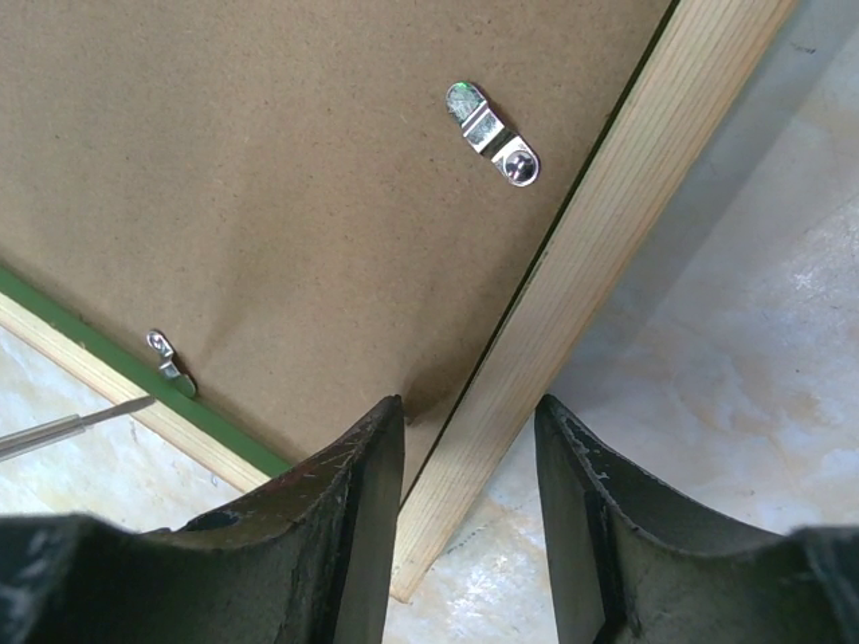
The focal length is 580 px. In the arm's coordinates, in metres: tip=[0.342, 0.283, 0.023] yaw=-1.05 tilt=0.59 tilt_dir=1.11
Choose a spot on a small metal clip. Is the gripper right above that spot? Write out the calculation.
Small metal clip: at (495, 141)
Spot straight below the gripper: (471, 405)
Gap right in the image ≈ 0.007 m
Gap up in the image ≈ 0.065 m
Image right, in the arm's axes = (cos(yaw), sin(yaw)) = (cos(-1.05), sin(-1.05)) = (0.498, -0.867)
Image up, in the arm's axes = (-sin(yaw), cos(yaw)) = (0.867, 0.498)
Move = gap right · image right + gap up · image up = 0.007 · (0.498, -0.867) + 0.065 · (0.867, 0.498) = (0.060, 0.026) m
Target = tip + move = (0.342, 0.283) + (0.060, 0.026) = (0.402, 0.309) m
Distance to move = √(0.060² + 0.026²) = 0.065 m
Lined up (within 0.02 m)? 0.065 ≥ 0.02, so no
